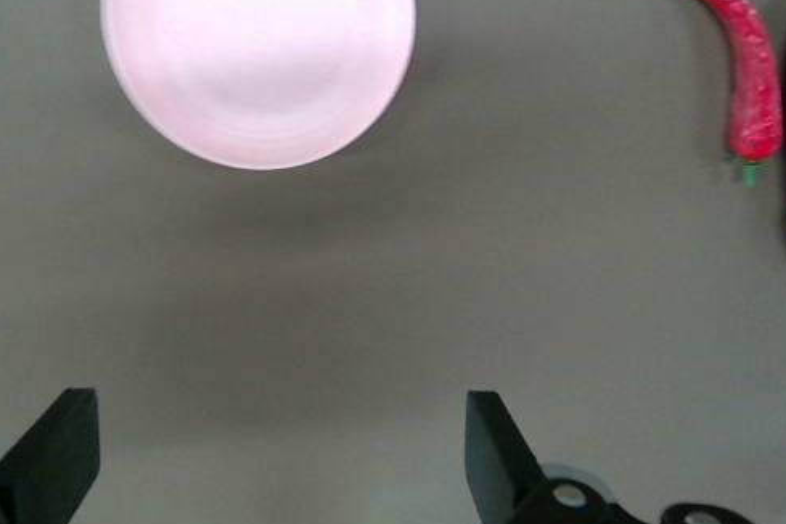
**Question:** Pushing it away from the image centre, which direction does the chili near (740, 65) go: right or left?
**Answer:** right

**Question:** Taking x to grow rightward, would the offset dx = x_centre - x_object for the chili near (740, 65) be negative or positive?
**Answer:** negative

